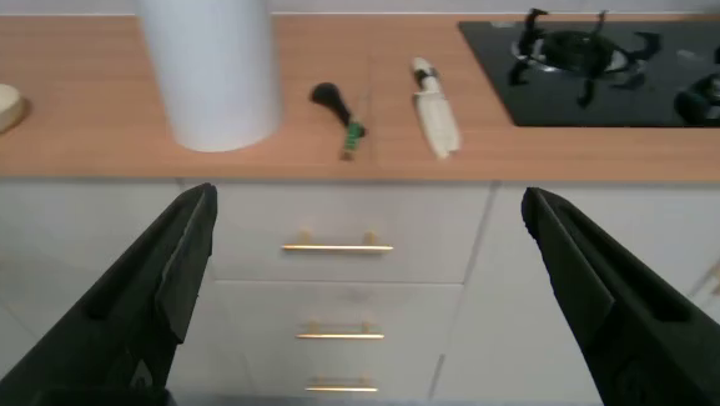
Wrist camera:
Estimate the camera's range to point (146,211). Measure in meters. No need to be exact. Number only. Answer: 0.50
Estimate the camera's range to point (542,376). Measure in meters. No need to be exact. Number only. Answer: 0.82
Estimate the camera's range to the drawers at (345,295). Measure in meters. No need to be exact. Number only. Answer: 0.62
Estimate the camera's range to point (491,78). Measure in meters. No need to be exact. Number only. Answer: 0.61
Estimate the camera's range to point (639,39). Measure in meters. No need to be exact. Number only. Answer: 0.73
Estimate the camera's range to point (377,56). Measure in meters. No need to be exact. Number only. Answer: 0.68
